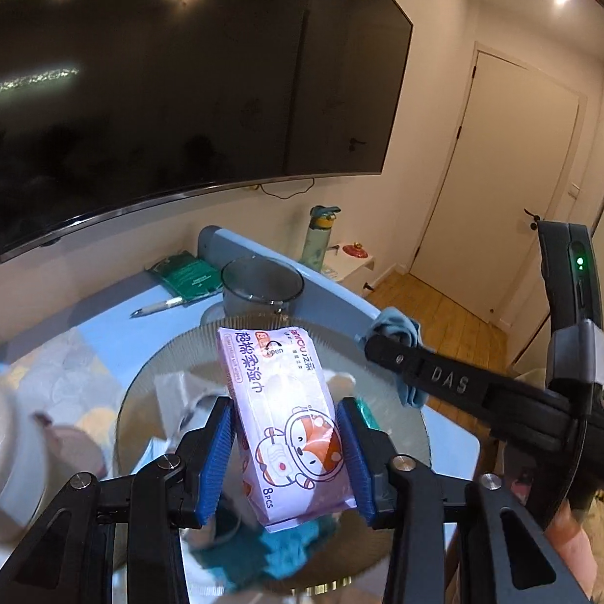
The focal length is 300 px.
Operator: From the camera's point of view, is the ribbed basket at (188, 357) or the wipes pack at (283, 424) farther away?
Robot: the ribbed basket
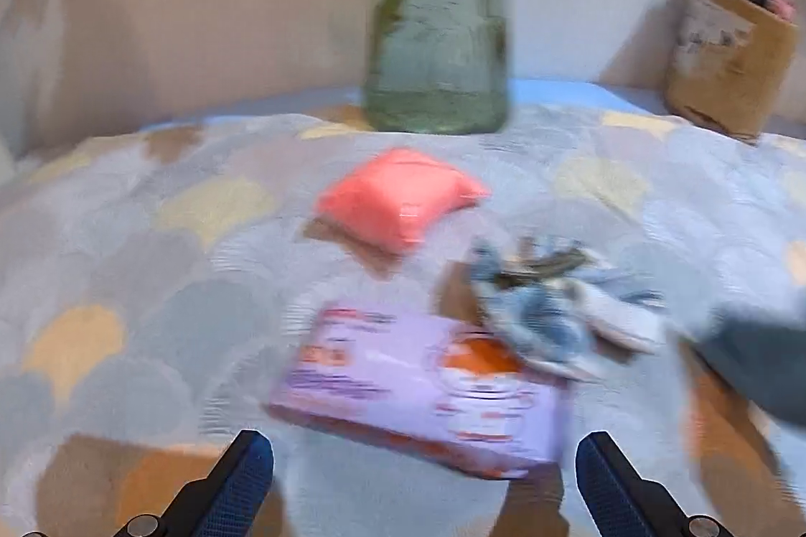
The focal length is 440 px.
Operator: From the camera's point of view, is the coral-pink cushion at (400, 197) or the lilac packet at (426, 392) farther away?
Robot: the coral-pink cushion
